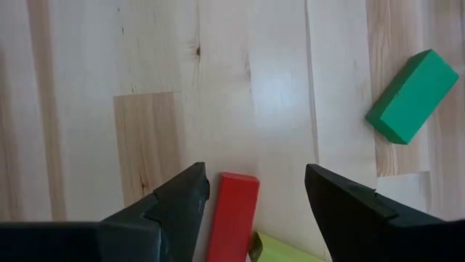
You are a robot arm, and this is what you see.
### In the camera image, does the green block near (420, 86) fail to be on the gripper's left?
Yes.

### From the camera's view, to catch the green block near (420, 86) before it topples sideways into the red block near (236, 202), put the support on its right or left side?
Left.

